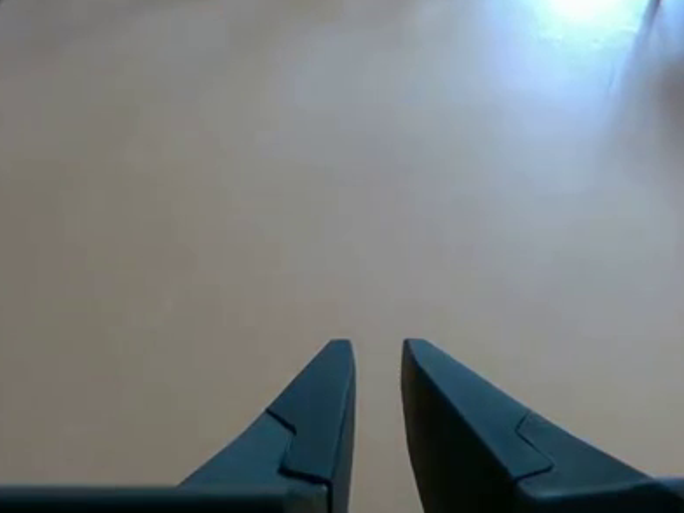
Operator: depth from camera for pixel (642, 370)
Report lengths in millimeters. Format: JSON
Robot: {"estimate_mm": 201}
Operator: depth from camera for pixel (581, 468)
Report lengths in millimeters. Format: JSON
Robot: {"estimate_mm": 62}
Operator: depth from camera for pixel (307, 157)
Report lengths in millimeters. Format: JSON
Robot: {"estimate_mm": 299}
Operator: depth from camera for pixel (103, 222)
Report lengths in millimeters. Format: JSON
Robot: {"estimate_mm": 263}
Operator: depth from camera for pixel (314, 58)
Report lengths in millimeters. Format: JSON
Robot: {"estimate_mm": 384}
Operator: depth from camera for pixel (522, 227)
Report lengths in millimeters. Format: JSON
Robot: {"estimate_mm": 258}
